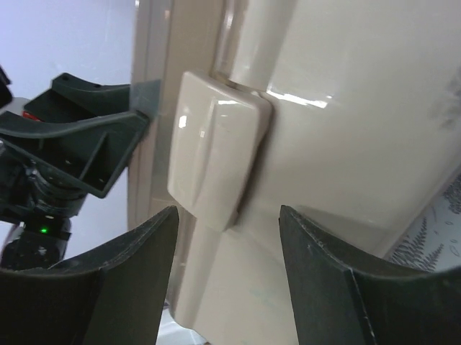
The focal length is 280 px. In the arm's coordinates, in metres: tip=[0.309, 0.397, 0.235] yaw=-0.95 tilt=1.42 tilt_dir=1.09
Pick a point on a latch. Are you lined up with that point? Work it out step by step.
Latch: pixel (216, 169)
Spot straight below the gripper: (267, 214)
Gap right in the picture ≈ -0.005 m
Gap up in the picture ≈ 0.024 m
Picture right, in the arm's axes = (cos(yaw), sin(yaw)) = (cos(-0.95), sin(-0.95)) = (0.582, -0.813)
Picture up, in the arm's axes = (-sin(yaw), cos(yaw)) = (0.813, 0.582)
Move = gap right × picture right + gap up × picture up = -0.005 × (0.582, -0.813) + 0.024 × (0.813, 0.582) = (0.017, 0.018) m
Target = tip + move = (0.309, 0.397) + (0.017, 0.018) = (0.326, 0.415) m
Distance to move = √(0.017² + 0.018²) = 0.025 m
Lined up (within 0.02 m)? 0.025 ≥ 0.02, so no
